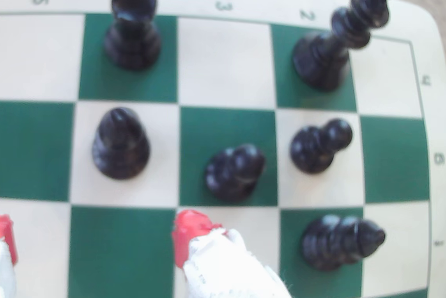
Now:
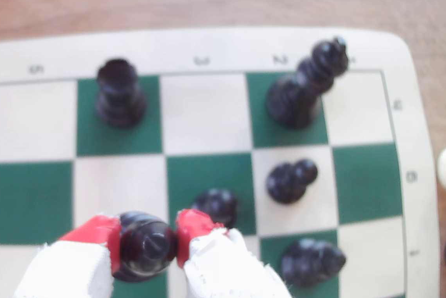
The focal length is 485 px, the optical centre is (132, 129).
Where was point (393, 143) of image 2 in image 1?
[421, 119]
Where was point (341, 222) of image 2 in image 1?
[367, 201]
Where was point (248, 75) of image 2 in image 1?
[273, 27]
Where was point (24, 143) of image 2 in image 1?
[20, 80]
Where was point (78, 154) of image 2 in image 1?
[80, 97]
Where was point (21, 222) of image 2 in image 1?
[8, 169]
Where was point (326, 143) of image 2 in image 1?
[354, 110]
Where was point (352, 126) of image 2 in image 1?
[381, 97]
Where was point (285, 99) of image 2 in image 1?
[315, 54]
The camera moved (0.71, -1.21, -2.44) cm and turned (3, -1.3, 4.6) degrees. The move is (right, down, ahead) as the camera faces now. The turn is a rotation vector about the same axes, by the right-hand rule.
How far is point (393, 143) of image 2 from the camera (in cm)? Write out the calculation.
Same point in image 1: (421, 119)
Lens distortion: too large to triangulate
Depth ≈ 19.9 cm
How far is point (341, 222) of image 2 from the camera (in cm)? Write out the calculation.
Same point in image 1: (367, 201)
Lens distortion: too large to triangulate
Depth ≈ 18.9 cm
